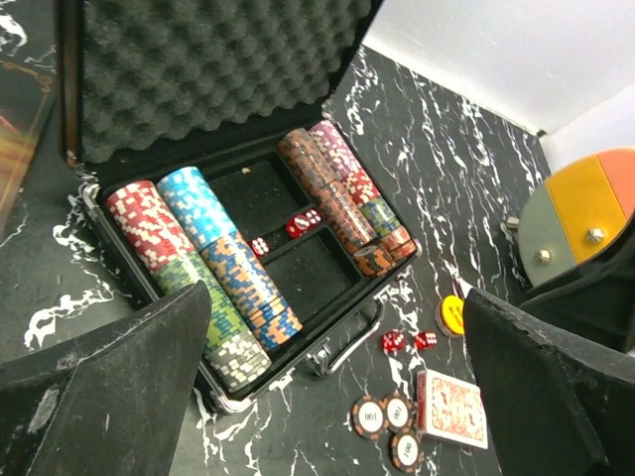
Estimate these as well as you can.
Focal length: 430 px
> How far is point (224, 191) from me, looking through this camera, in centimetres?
That's 42.5 cm.
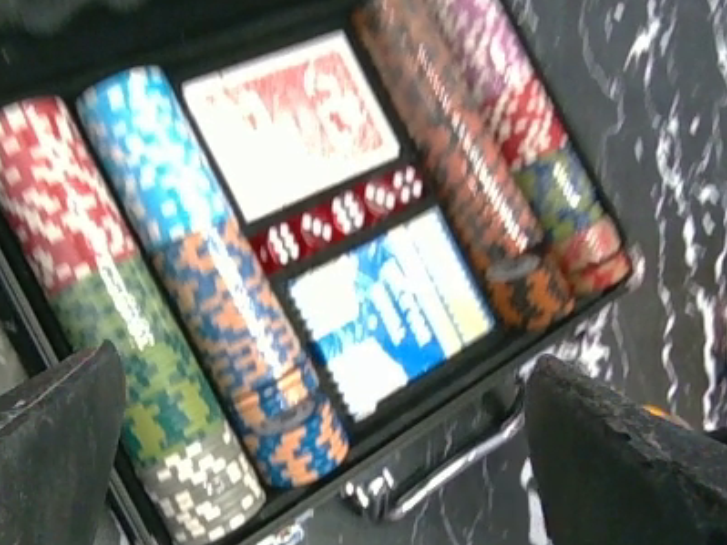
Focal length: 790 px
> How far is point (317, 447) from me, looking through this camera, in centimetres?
That's 31.4 cm.
